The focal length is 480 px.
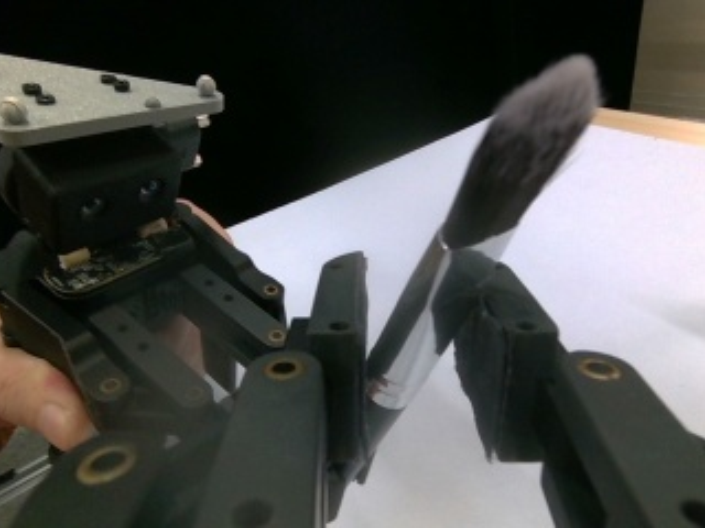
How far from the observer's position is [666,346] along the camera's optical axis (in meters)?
0.23

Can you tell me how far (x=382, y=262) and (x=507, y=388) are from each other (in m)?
0.28

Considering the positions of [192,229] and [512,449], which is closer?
[512,449]

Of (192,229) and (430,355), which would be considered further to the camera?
(192,229)

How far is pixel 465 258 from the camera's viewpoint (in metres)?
0.08

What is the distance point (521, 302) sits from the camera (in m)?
0.08

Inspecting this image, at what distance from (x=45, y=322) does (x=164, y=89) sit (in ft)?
0.25

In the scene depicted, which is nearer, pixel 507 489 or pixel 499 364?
pixel 499 364

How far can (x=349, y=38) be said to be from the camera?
81.7cm

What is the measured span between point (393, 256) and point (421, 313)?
27.6 centimetres

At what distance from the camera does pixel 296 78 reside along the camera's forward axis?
796 mm

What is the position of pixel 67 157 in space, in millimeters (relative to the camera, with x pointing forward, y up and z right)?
(130, 29, -76)

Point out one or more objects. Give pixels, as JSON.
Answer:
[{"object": "makeup brush", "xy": [476, 210]}]

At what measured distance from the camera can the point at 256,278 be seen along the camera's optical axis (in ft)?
0.56

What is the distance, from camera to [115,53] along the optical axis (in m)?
0.65

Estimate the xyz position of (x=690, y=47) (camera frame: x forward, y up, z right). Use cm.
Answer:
(129.7, 60.9, 94.9)

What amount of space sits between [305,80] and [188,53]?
192mm

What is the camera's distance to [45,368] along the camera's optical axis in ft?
0.47
